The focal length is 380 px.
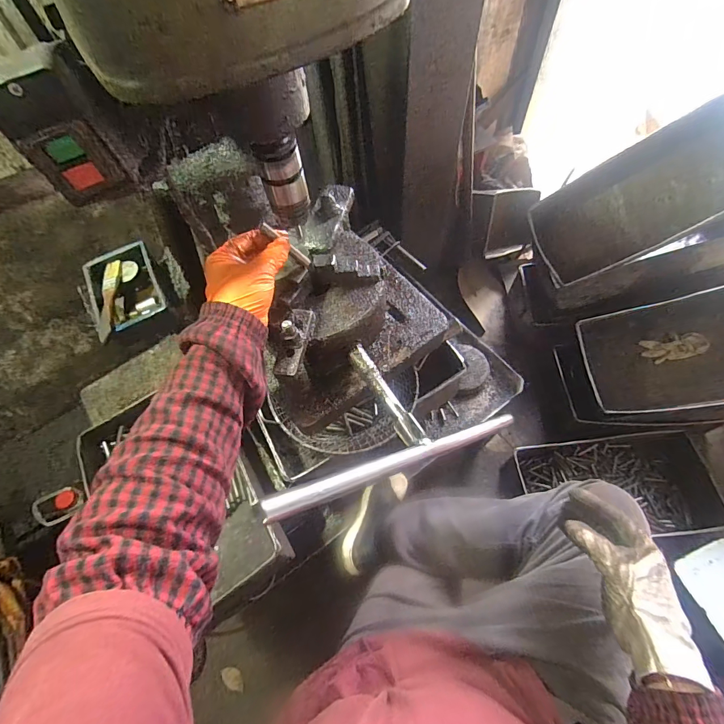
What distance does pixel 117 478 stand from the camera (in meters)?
0.303

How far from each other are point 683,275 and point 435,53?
1.290 metres

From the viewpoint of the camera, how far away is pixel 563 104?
6.364 feet

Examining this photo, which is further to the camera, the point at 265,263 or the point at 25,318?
the point at 25,318

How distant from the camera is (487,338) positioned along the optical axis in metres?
1.781

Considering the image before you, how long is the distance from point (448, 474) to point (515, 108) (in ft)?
6.012

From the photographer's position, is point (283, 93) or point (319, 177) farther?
point (319, 177)

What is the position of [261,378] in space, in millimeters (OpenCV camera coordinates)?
(-109, 18, 418)

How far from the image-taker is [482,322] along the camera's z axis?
1751 mm

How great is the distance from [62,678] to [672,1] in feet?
7.274

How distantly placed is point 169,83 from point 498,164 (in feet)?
6.809

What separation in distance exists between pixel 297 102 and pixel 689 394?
165.3cm

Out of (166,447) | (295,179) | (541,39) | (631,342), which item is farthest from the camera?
(541,39)

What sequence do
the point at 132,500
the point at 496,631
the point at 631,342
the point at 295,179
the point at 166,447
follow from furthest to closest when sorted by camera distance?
1. the point at 631,342
2. the point at 496,631
3. the point at 295,179
4. the point at 166,447
5. the point at 132,500

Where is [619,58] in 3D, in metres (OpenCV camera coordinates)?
(1.106, -1.301, 1.637)

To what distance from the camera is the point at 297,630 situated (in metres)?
1.187

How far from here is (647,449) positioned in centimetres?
136.0

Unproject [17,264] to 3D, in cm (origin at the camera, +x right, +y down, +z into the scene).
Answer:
(-101.3, -28.6, 114.4)

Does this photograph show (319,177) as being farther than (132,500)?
Yes

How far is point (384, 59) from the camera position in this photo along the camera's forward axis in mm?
1048

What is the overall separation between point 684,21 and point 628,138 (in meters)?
0.513

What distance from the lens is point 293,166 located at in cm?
37.6

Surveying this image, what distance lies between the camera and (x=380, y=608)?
2.113ft
